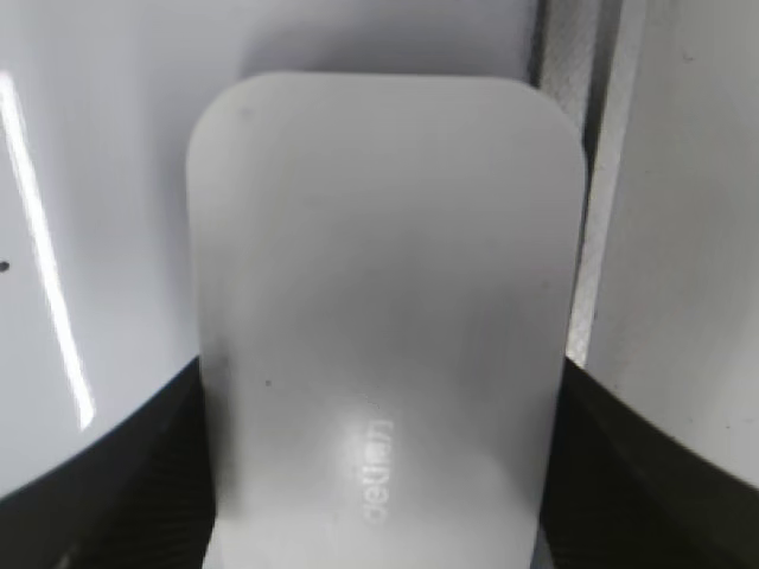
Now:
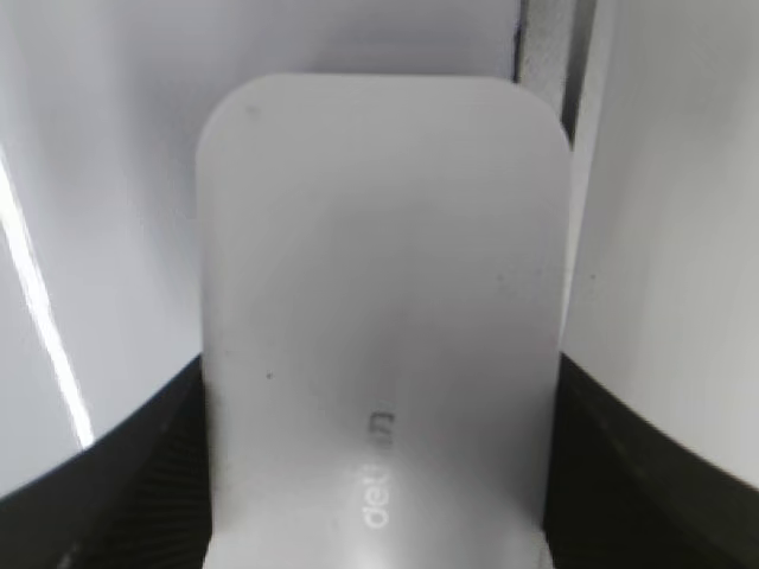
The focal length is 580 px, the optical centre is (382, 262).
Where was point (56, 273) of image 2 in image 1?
out of view
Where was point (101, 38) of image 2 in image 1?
out of view
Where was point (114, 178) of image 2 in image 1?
out of view
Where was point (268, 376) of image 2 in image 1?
moved
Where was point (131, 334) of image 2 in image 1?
out of view
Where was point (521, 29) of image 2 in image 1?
out of view
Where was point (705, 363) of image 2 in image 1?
out of view
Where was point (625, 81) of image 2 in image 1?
out of view
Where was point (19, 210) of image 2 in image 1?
out of view
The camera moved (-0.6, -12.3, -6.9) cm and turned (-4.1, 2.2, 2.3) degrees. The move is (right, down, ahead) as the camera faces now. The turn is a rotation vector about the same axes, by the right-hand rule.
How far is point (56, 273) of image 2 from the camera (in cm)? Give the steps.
Match in image 1: out of view, so can't triangulate
Depth by eye ≈ 14.1 cm
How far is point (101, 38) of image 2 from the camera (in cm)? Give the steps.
Match in image 1: out of view, so can't triangulate
Depth by eye ≈ 11.9 cm
